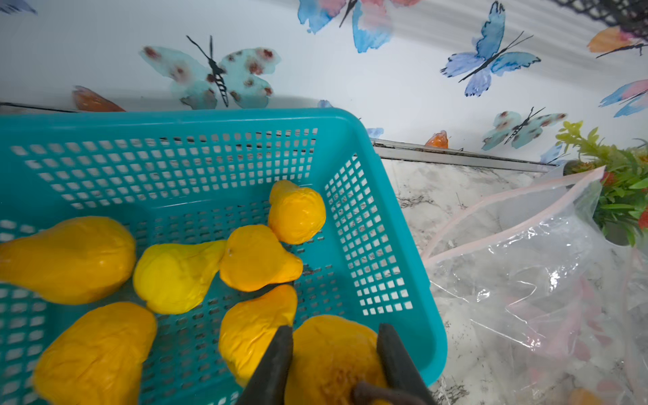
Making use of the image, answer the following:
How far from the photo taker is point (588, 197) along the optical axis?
26.1 centimetres

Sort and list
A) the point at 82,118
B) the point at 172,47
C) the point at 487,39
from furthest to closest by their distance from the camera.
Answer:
1. the point at 487,39
2. the point at 172,47
3. the point at 82,118

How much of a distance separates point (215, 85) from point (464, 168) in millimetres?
455

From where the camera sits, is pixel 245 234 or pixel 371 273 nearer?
pixel 245 234

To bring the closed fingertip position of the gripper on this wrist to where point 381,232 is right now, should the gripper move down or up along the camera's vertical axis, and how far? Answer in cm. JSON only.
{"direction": "up", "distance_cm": 2.5}

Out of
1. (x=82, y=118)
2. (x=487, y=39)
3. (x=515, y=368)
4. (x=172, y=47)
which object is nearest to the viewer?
(x=82, y=118)

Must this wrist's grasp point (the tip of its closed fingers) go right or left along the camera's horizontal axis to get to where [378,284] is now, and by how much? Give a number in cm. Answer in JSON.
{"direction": "right", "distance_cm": 5.6}

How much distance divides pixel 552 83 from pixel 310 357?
0.502 metres

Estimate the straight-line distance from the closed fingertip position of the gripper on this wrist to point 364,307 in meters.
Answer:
0.189

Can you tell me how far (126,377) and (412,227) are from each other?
1.175ft

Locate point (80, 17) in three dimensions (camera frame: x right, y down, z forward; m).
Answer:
(-0.234, -0.168, 0.216)

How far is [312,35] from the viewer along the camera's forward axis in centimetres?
25.7

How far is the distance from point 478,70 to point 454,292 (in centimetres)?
30.2

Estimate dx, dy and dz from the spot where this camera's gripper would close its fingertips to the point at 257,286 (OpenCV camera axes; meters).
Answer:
(-0.069, 0.023, 0.128)

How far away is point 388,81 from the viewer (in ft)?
1.056

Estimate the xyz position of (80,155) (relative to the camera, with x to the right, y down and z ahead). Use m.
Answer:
(-0.209, -0.041, 0.192)

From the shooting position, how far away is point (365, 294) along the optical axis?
0.268 meters

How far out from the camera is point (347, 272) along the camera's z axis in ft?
0.957

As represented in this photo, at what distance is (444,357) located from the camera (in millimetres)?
193

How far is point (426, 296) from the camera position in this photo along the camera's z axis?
0.681 ft

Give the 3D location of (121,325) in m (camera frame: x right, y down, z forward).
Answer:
(-0.162, 0.087, 0.178)

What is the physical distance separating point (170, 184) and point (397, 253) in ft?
0.822

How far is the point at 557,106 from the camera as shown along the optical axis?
1.294ft

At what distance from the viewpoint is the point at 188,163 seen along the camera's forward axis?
237 millimetres

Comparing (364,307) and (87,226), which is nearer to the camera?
(87,226)

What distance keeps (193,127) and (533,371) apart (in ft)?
1.732

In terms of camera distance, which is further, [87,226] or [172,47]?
[172,47]
